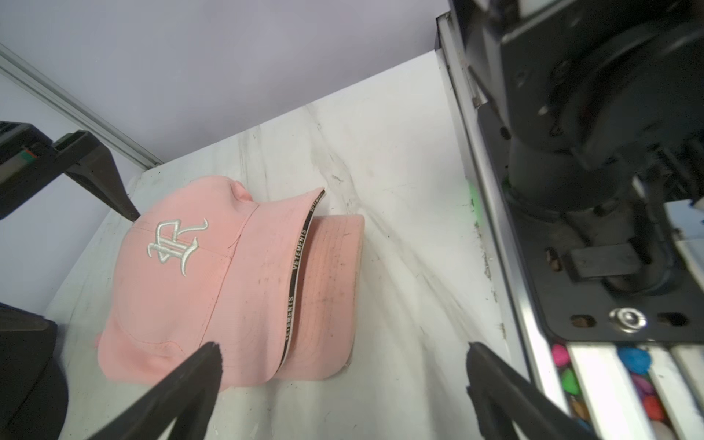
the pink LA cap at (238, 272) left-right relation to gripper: left
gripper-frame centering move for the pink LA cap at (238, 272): 9 centimeters to the left / 5 centimeters down
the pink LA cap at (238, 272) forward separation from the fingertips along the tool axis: 10 centimeters
